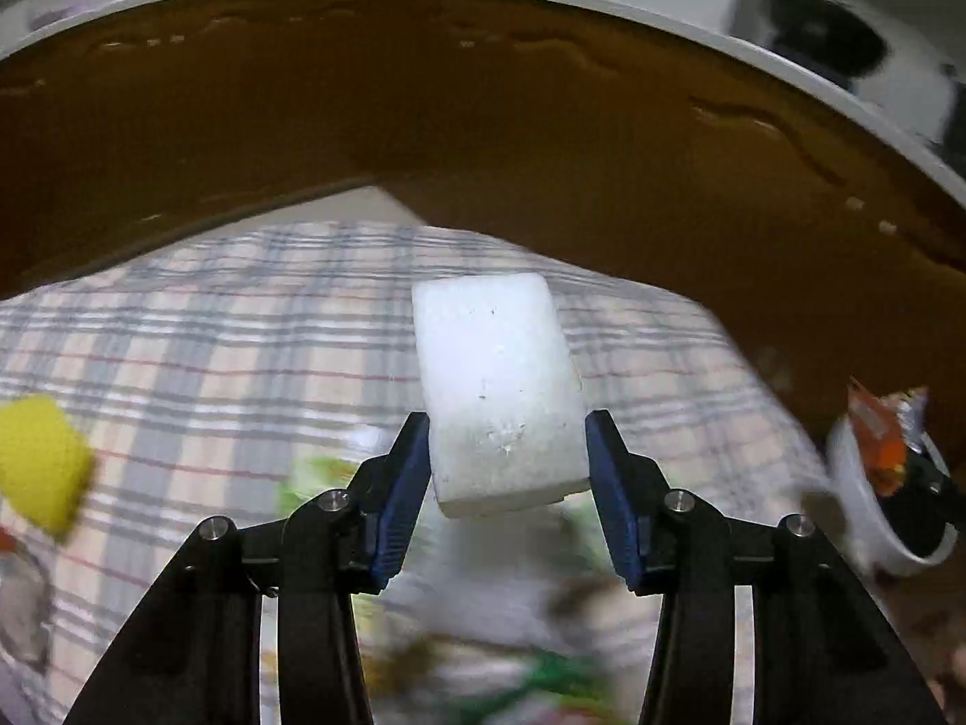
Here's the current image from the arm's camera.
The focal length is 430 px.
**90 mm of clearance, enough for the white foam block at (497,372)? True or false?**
True.

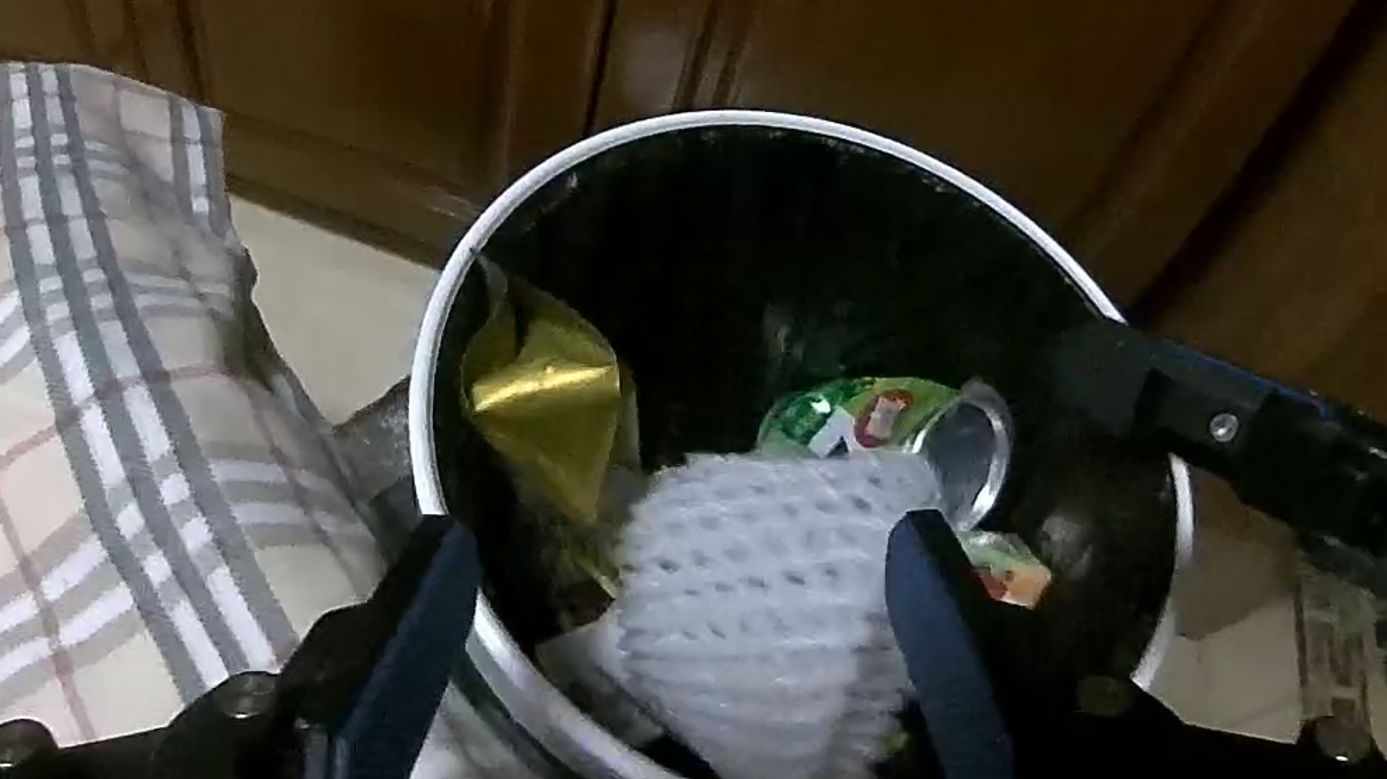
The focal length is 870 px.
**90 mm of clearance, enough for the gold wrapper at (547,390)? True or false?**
True.

